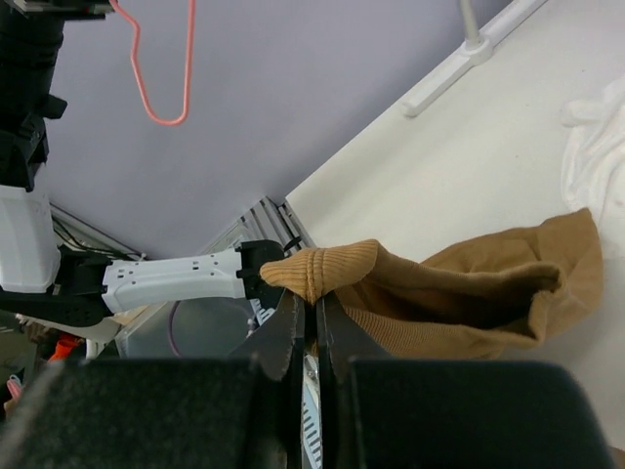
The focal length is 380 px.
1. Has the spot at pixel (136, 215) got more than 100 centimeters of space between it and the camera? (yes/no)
No
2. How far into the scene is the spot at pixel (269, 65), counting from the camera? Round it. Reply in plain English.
From the look of it, the spot at pixel (269, 65) is 71 centimeters from the camera.
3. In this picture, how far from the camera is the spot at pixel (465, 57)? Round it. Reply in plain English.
The camera is separated from the spot at pixel (465, 57) by 73 centimeters.
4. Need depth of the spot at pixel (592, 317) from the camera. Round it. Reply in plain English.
The distance from the camera to the spot at pixel (592, 317) is 42 centimeters.
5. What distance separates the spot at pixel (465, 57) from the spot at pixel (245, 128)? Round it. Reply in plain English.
The segment joining the spot at pixel (465, 57) and the spot at pixel (245, 128) has a length of 45 centimeters.
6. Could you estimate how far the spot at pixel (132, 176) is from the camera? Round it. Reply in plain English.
The spot at pixel (132, 176) lies at roughly 73 centimeters from the camera.
